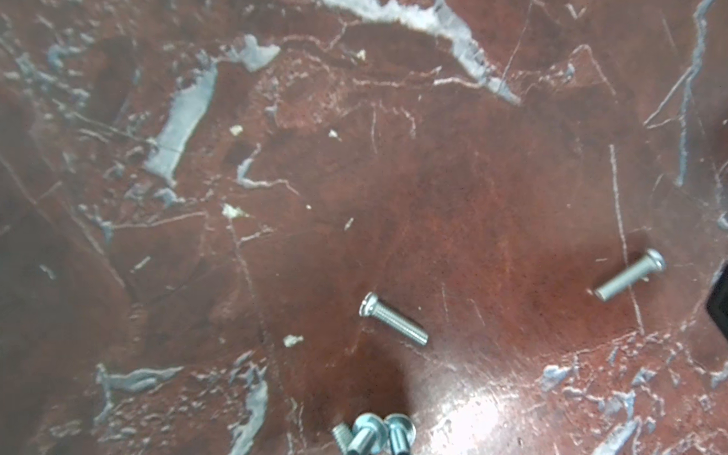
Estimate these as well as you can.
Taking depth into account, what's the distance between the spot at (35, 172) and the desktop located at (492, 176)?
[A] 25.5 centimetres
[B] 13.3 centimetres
[B]
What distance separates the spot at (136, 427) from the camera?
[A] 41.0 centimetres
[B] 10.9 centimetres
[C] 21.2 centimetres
[B]
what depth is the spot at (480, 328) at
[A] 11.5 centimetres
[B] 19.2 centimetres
[A]
